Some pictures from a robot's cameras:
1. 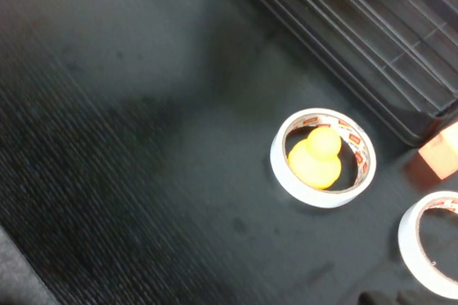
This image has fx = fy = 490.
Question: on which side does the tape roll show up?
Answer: right

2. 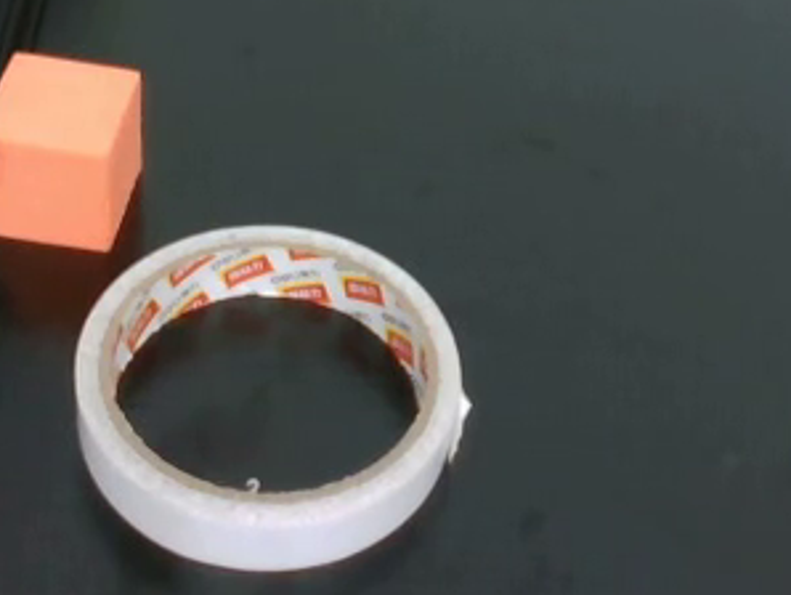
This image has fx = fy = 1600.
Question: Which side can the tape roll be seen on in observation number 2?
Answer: left

